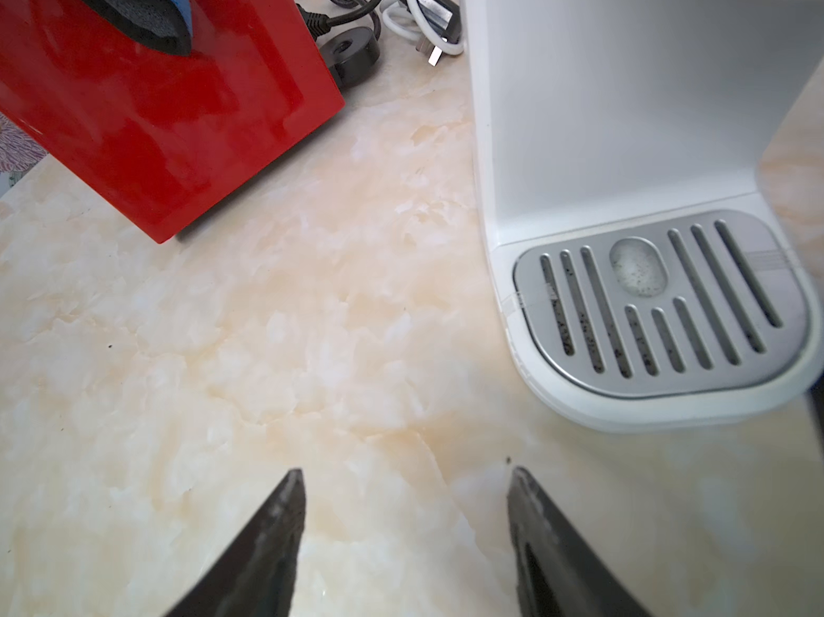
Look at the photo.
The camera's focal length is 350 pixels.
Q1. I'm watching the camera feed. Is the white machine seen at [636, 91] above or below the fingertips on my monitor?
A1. In the picture, the white machine seen at [636, 91] is above the fingertips.

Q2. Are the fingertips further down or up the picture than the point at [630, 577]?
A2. In the picture, the fingertips appear further up.

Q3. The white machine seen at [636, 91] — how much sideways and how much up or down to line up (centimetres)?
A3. Go 8.4 cm right and 9.2 cm up.

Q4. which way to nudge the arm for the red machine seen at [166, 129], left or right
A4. Confirmed: left.

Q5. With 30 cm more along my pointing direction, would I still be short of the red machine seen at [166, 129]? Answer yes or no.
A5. no

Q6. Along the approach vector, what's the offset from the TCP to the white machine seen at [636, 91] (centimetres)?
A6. About 8.4 cm along the axis.

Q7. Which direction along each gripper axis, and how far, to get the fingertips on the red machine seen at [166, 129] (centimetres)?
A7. You'd move 15.2 cm left, 7.5 cm up and 17.7 cm forward.

